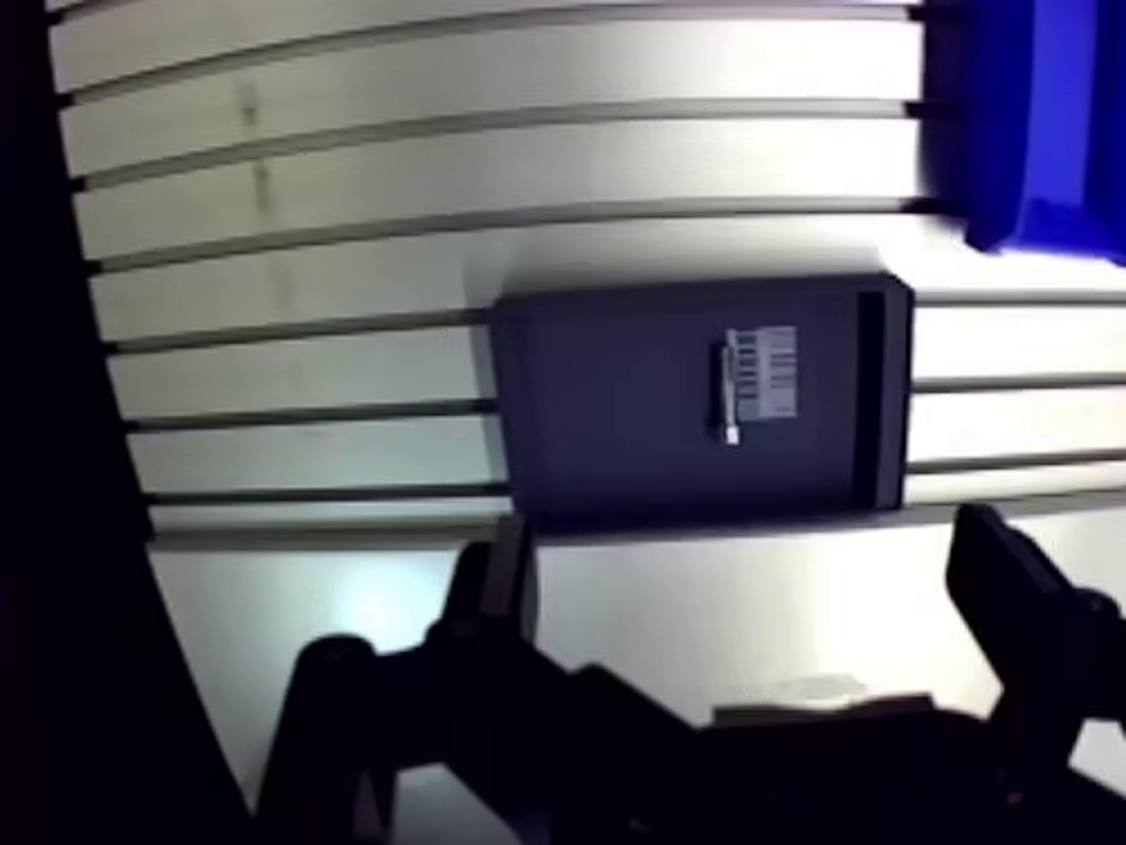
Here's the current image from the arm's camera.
The white printed label — how wide is it in reality? No need to be exact.
Answer: about 3 centimetres
Along its longest axis, how long is the white printed label? No need to be exact.
Answer: about 5 centimetres
